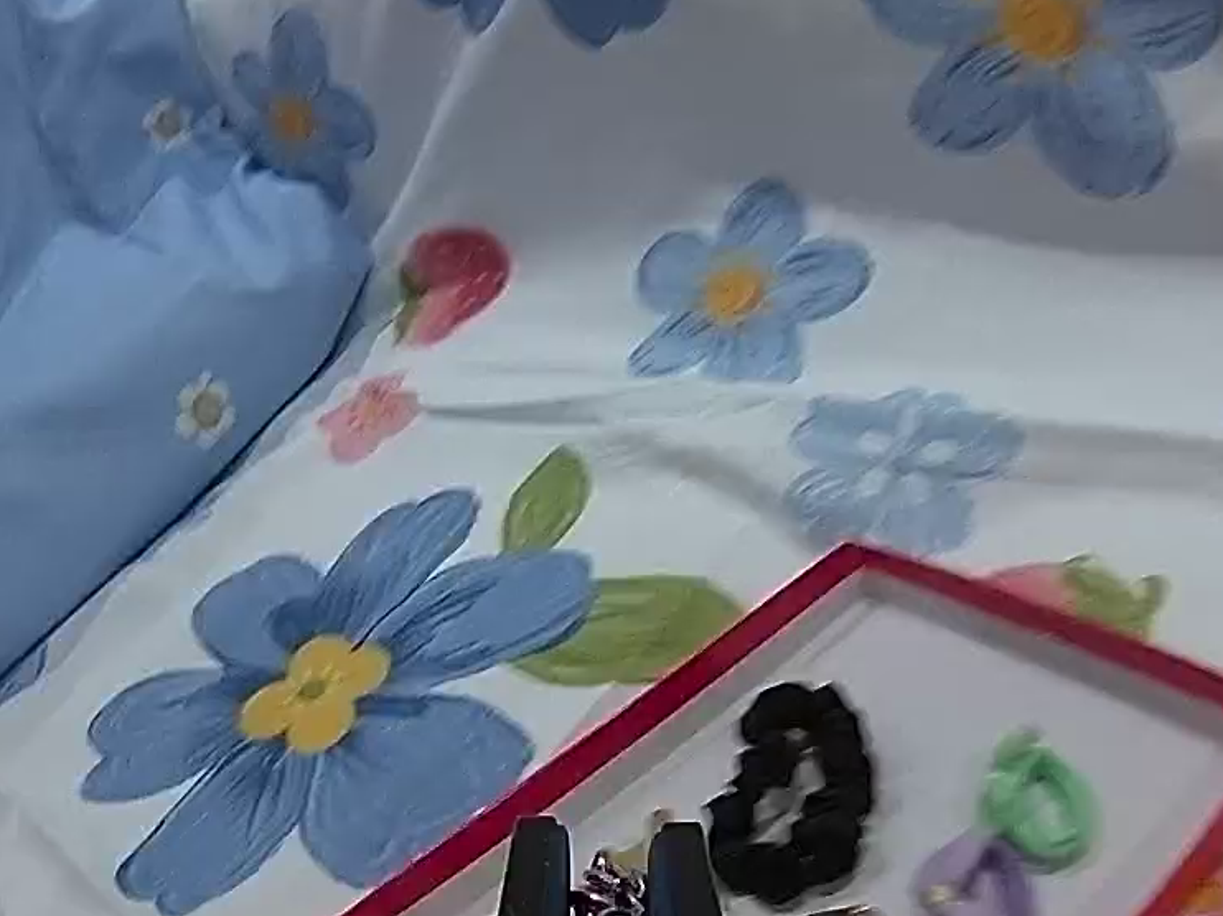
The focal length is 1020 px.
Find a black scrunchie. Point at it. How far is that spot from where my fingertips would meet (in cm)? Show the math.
Where the fingertips would meet: at (604, 865), depth ≈ 12.9 cm
Black scrunchie: at (790, 722), depth ≈ 36.8 cm
Forward = object depth − fingertip depth = 36.8 − 12.9 = 23.9 cm
Right of the fingertips ≈ 7.0 cm
Down from the fingertips ≈ 1.4 cm
Total distance = √(forward² + right² + down²) = √(23.9² + 7.0² + 1.4²) = 24.9 cm
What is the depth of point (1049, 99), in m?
0.426
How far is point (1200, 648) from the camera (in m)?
0.323
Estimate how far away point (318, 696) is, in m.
0.499
